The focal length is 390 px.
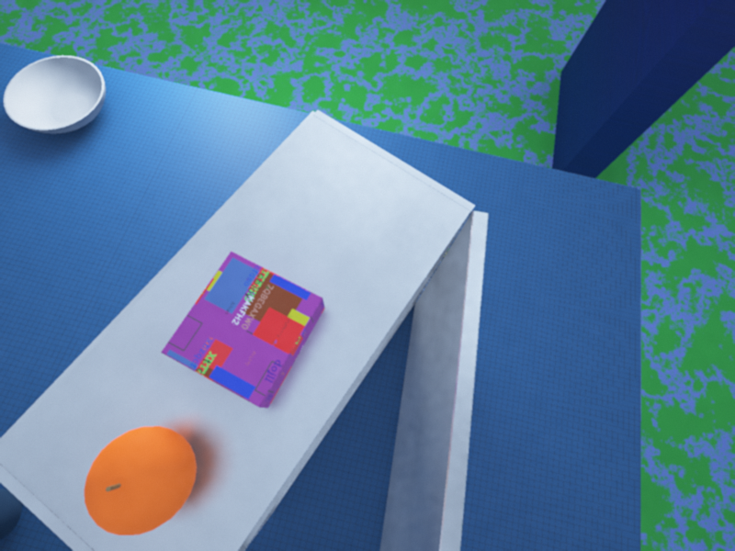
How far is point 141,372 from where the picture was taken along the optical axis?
0.29m

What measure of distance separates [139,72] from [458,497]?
1.99 meters

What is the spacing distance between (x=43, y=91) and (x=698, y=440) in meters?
1.97

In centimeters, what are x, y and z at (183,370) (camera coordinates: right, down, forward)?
(-13.7, 7.1, 29.1)

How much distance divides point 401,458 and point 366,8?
1.99 m

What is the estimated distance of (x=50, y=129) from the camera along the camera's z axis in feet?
2.24

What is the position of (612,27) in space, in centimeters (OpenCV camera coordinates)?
(83.4, -84.7, 133.1)

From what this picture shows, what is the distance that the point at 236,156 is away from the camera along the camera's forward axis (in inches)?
28.87

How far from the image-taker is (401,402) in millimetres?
598

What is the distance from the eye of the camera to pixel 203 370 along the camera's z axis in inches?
10.30

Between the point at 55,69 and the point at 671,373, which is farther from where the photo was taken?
the point at 671,373

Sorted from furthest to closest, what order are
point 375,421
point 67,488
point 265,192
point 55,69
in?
point 55,69
point 375,421
point 265,192
point 67,488

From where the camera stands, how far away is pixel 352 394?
1.952ft

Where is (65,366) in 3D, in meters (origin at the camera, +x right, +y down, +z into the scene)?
(-0.460, 0.139, 0.596)

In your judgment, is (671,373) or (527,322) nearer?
(527,322)

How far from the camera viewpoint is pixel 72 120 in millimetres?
738

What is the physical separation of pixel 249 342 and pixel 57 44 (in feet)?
7.02

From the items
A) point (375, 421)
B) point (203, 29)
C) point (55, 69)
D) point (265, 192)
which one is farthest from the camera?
point (203, 29)

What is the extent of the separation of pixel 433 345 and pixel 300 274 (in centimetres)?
17.7

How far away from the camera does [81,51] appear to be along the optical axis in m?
1.66

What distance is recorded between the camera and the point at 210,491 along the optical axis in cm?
26.6

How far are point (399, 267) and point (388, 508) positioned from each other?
0.38 metres

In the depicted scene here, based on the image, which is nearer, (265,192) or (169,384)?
(169,384)
